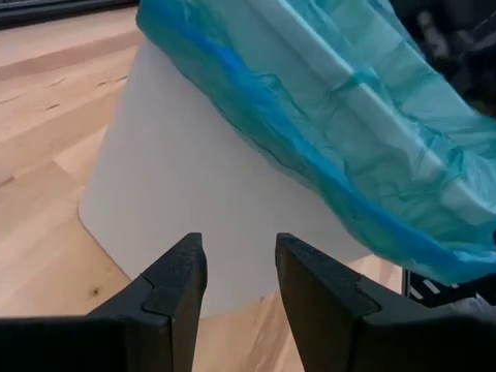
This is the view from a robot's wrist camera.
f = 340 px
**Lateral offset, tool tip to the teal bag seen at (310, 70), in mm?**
31 mm to the right.

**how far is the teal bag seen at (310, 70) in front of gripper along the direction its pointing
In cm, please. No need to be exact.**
5 cm.

